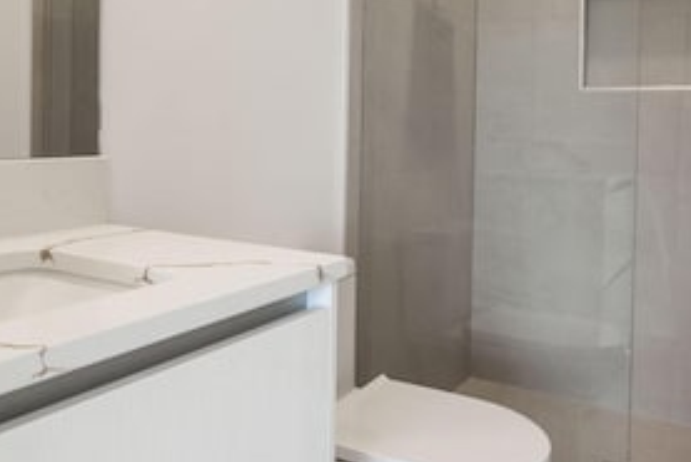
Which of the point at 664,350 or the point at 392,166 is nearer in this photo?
the point at 392,166

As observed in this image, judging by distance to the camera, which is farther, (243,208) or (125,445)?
(243,208)

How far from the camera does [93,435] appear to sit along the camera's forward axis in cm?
64

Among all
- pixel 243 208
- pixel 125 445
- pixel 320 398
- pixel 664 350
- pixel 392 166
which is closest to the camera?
pixel 125 445

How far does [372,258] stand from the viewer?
78.0 inches

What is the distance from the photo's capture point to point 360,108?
6.18 feet

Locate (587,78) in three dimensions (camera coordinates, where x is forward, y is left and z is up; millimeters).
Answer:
(2051, -773, 497)

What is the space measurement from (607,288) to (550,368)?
1.01 ft

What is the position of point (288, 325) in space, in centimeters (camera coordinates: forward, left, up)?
(89, 8, -12)

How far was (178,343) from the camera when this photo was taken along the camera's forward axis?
79 cm

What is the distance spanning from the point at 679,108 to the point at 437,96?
85cm

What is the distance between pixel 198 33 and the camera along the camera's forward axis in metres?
1.38

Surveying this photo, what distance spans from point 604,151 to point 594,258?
32cm

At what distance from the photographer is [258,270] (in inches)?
35.5

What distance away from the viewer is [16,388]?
58 centimetres

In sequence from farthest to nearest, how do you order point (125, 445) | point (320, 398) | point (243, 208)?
1. point (243, 208)
2. point (320, 398)
3. point (125, 445)

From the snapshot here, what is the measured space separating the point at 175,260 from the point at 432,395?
35.5 inches

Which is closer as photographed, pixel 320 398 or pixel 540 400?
pixel 320 398

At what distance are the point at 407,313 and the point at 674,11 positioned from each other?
54.4 inches

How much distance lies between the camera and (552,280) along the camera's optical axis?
6.91 feet

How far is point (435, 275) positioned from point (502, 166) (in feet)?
1.38

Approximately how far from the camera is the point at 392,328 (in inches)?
80.3

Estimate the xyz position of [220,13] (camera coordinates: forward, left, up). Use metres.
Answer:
(1.43, 0.29, 0.50)
